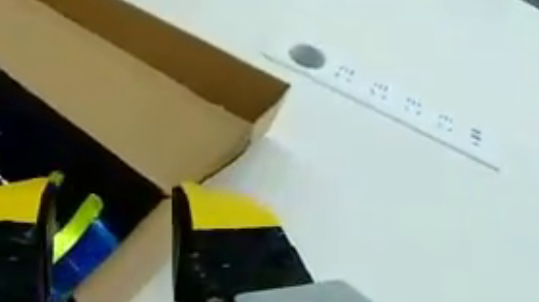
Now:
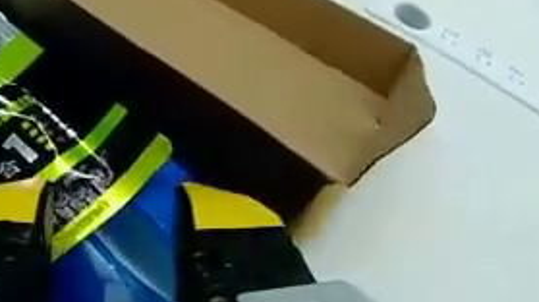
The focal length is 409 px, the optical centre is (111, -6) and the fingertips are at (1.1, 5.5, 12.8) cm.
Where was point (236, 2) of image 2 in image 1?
[140, 52]
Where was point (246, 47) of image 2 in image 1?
[133, 90]
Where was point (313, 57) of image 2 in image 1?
[201, 97]
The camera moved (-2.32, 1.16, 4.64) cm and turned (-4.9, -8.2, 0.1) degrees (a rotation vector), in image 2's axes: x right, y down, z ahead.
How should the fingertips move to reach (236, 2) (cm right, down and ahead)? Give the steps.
Same point in image 1: (140, 52)
Lens distortion: too large to triangulate
Depth by eye: about 29.8 cm
Right of the camera: about 9.4 cm
Down from the camera: about 0.7 cm
From the fingertips = (right, down, depth) - fingertips = (9.4, 0.7, 29.8) - (1.1, 5.5, 12.8) = (8.3, -4.8, 17.0) cm
Between the fingers? no
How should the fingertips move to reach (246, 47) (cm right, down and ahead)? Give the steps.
Same point in image 1: (133, 90)
Lens distortion: too large to triangulate
Depth by eye: about 21.9 cm
Right of the camera: about 7.5 cm
Down from the camera: about 3.0 cm
From the fingertips = (right, down, depth) - fingertips = (7.5, 3.0, 21.9) - (1.1, 5.5, 12.8) = (6.4, -2.5, 9.1) cm
Between the fingers? no
